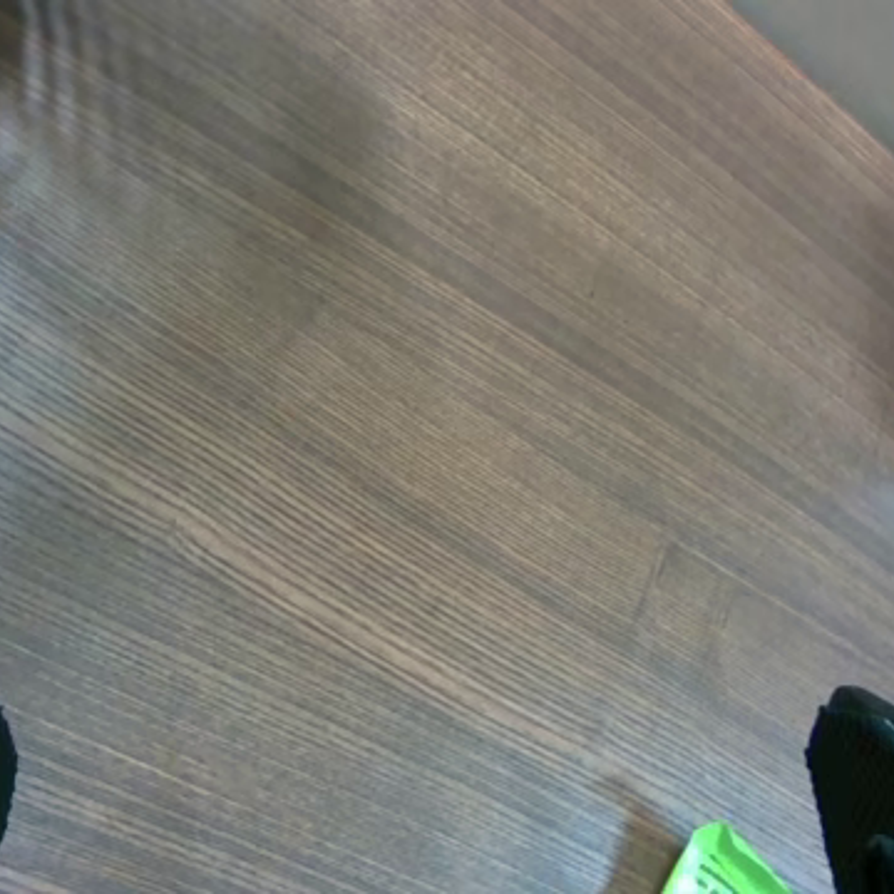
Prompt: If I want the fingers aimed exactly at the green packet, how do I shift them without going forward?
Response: Right: 4.0 inches, down: 6.7 inches.

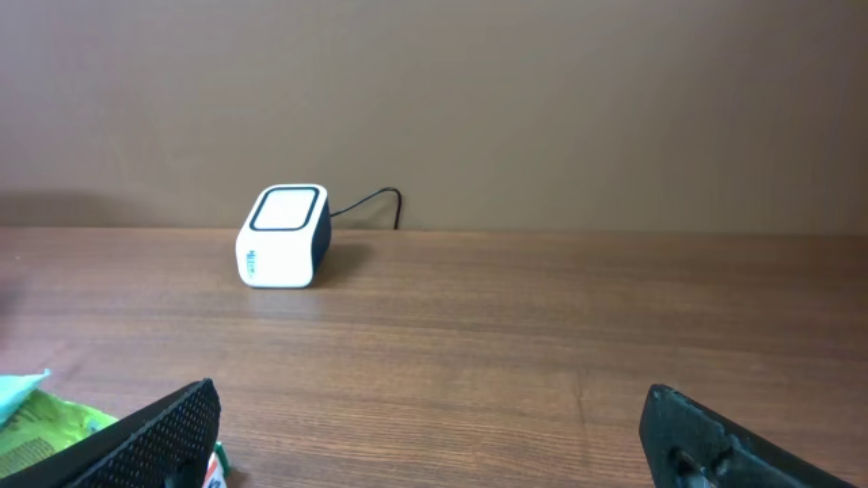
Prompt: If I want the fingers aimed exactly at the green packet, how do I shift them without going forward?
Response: Left: 10.7 inches, down: 6.8 inches.

